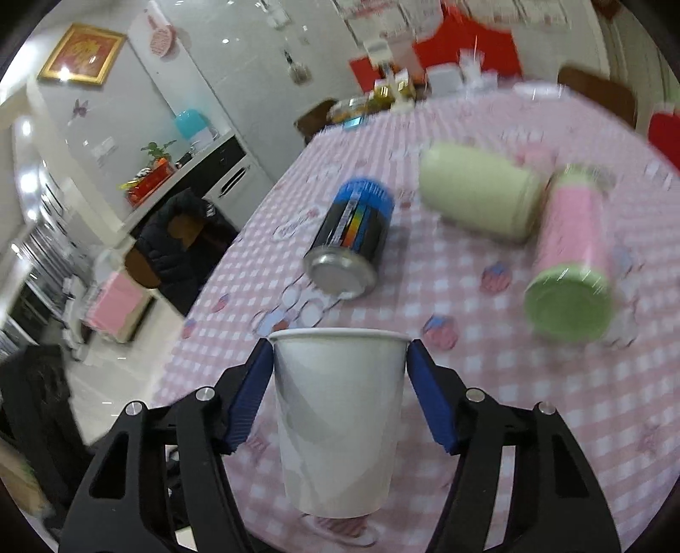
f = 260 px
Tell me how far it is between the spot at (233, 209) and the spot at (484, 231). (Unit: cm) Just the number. 135.8
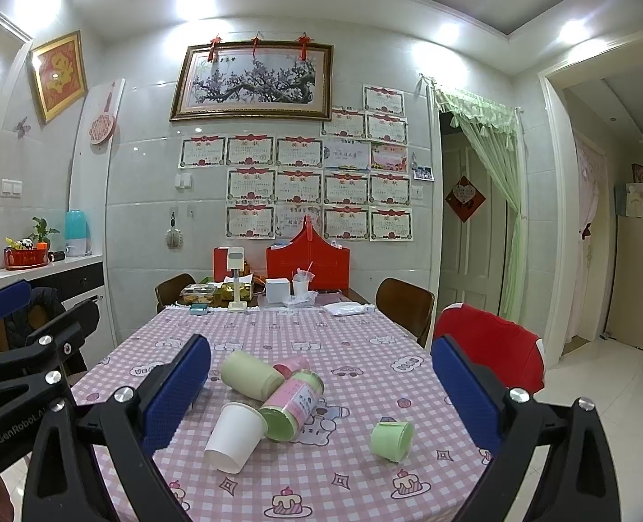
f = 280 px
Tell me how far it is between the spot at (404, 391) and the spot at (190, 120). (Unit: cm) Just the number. 171.9
